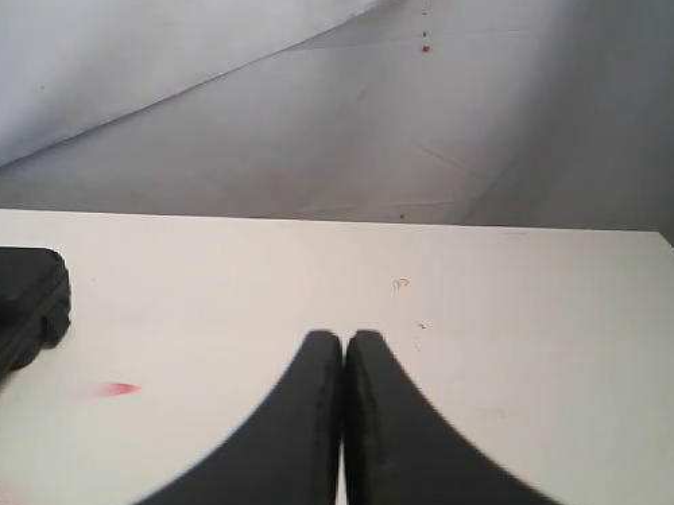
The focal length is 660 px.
Comparing point (521, 171) and point (640, 441), the more distant object is point (521, 171).
From where the picture was taken, point (97, 147) is about 38.9 inches away.
Point (376, 54) lies at roughly 36.4 inches from the camera.
